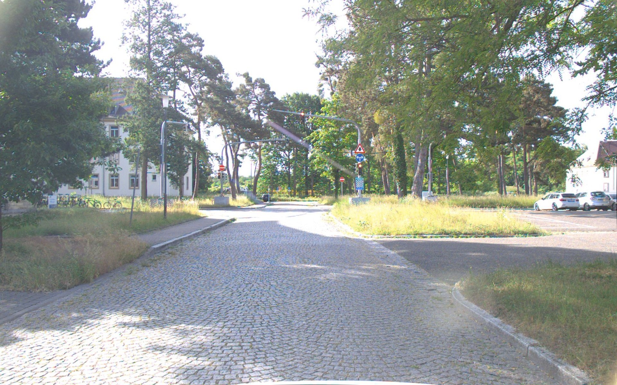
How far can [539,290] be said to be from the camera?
21.6 feet

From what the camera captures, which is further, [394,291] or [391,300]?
[394,291]

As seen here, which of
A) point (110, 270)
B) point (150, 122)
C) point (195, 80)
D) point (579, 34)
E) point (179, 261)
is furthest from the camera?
point (195, 80)

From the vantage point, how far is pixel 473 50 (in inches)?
273

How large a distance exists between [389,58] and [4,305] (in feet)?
21.9

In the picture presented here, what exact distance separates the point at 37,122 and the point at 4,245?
2.74 metres

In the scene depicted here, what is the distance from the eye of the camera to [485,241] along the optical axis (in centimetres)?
1587

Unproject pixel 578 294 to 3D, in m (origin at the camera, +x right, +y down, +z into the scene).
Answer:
(3.29, 1.25, 6.45)

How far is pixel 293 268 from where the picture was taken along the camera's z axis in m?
10.5

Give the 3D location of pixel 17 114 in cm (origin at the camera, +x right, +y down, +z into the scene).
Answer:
(-619, -150, 1087)

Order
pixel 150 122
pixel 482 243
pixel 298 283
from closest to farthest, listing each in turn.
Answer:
1. pixel 298 283
2. pixel 482 243
3. pixel 150 122

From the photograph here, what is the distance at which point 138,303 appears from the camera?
7.46 meters

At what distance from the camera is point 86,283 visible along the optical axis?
31.0 ft

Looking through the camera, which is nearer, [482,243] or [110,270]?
[110,270]

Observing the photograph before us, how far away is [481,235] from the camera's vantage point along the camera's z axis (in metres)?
18.6

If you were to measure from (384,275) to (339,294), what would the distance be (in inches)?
86.3

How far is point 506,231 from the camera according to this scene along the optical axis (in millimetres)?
18968

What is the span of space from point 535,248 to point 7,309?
39.6ft

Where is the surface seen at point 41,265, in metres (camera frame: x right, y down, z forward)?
(-4.98, 1.33, 9.50)

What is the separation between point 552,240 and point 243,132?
46.5 meters

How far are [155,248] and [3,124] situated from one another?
469 cm

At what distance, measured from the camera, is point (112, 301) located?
7723 millimetres

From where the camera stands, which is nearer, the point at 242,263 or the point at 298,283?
the point at 298,283
